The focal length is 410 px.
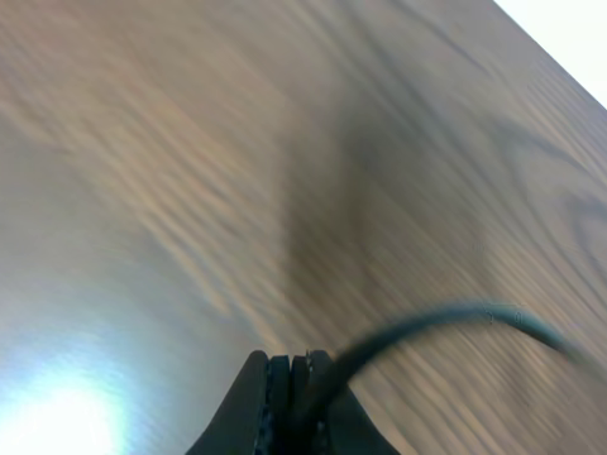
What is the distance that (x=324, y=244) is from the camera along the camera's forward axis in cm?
28.7

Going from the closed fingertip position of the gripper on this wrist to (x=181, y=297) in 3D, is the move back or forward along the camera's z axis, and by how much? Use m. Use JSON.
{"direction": "forward", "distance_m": 0.162}

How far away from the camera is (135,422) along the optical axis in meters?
0.24

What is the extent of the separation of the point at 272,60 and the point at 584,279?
298mm

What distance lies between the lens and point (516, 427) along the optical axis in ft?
0.97

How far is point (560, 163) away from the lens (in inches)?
13.69

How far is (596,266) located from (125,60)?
1.285ft

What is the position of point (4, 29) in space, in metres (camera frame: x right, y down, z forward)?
(-0.198, -0.131, 0.262)

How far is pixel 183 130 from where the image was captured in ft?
0.91

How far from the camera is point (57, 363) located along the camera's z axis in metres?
0.23

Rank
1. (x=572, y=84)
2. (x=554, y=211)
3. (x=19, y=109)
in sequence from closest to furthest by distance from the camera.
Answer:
(x=19, y=109) < (x=554, y=211) < (x=572, y=84)

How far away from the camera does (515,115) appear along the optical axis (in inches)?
13.63

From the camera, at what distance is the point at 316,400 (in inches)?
2.85

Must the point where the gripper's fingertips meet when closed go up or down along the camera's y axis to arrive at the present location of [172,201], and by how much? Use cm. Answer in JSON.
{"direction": "up", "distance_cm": 5.1}

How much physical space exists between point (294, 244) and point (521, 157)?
0.20 metres

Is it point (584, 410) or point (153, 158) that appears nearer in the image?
point (153, 158)

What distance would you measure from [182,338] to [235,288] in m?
0.04

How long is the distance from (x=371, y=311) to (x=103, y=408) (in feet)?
0.59

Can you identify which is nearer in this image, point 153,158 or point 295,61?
point 153,158

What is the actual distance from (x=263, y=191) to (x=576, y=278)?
0.840 ft

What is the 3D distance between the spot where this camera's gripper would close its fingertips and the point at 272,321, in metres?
0.18

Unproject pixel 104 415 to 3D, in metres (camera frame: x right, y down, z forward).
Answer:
(-0.117, 0.110, 0.235)

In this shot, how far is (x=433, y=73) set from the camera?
33.5cm

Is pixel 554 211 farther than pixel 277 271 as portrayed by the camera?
Yes

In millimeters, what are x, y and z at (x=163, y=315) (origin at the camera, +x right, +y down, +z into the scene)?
(-88, 55, 253)

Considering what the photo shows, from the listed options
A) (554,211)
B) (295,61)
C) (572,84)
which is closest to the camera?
(295,61)

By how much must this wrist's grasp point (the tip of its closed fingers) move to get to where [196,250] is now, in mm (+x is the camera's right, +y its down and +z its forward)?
(-65, -19, 170)
